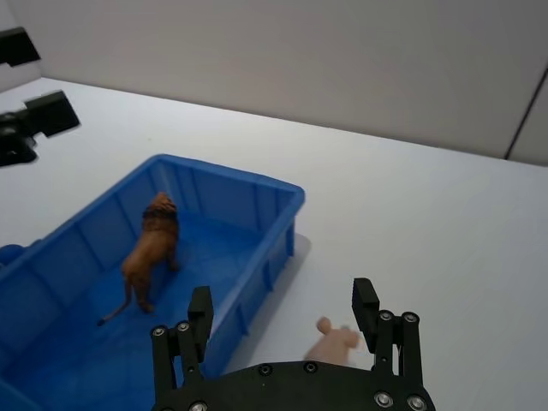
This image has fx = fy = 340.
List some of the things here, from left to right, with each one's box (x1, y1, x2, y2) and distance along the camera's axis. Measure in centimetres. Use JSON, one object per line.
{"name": "blue plastic bin", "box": [0, 155, 304, 411], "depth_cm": 35.5}
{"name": "brown lion figurine", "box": [98, 193, 180, 326], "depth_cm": 29.4}

